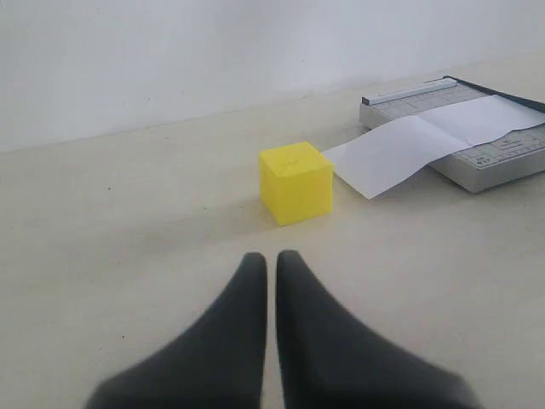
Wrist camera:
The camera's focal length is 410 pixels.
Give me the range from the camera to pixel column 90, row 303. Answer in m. 0.349 m
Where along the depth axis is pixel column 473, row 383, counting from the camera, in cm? 28.5 cm
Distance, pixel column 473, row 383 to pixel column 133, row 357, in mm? 242 mm
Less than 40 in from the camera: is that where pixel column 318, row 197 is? yes
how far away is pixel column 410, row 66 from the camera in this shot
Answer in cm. 78.9 cm
